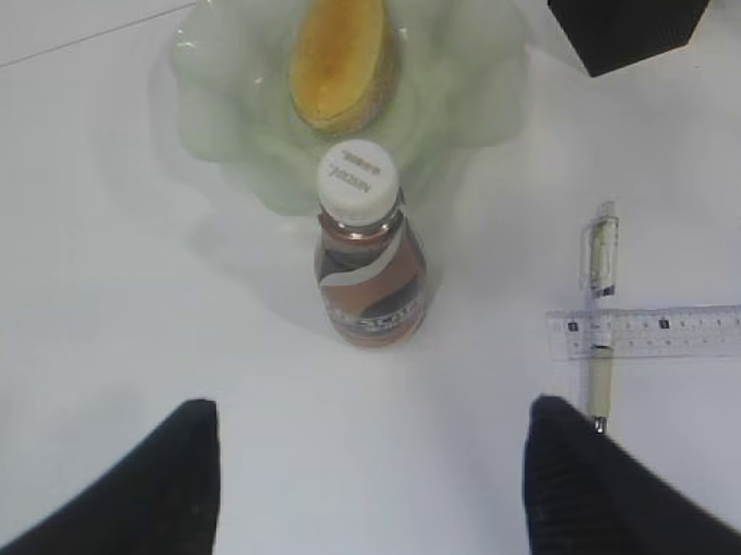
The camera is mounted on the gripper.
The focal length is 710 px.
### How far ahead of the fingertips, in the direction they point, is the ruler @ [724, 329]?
Approx. 26 cm.

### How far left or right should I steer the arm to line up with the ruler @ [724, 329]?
Right 20 cm.

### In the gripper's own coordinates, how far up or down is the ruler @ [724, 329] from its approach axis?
Down 11 cm.

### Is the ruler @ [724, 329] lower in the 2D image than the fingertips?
No.

